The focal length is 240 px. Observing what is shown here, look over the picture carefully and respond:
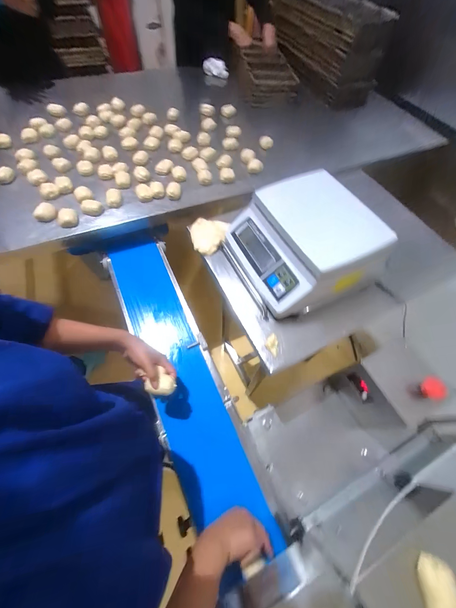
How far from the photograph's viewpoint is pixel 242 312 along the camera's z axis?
1.718 feet

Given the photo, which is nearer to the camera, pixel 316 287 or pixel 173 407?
pixel 316 287

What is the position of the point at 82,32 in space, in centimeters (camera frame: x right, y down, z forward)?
(-99.4, -186.6, 163.7)

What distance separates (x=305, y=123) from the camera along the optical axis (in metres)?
1.14

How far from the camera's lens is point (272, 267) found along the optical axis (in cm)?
47.6

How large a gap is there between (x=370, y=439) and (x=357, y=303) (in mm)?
357

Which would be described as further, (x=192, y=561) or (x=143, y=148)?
(x=143, y=148)

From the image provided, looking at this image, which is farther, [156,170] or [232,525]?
[156,170]

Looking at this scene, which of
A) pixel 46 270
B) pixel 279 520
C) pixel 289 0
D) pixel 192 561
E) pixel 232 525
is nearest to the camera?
pixel 192 561

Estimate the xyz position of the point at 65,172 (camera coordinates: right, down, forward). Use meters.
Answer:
(-0.553, -0.450, 0.815)

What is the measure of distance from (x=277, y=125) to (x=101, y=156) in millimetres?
845

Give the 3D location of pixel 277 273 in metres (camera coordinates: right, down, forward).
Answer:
(0.097, -0.060, 0.469)

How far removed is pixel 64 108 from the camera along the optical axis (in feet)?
3.35

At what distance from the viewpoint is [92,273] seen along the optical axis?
56.74 inches

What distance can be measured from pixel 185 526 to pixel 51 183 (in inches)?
40.27

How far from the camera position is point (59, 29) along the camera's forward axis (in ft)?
5.40

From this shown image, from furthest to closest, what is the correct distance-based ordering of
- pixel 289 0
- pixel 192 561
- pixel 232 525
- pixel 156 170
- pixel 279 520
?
pixel 289 0
pixel 156 170
pixel 279 520
pixel 232 525
pixel 192 561

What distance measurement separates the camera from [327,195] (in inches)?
20.39

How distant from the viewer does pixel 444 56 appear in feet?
3.00

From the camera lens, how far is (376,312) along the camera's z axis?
0.69m

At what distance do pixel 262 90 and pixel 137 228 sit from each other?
2.848 ft

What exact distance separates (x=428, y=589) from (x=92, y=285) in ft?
5.39

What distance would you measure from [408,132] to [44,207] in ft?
4.59
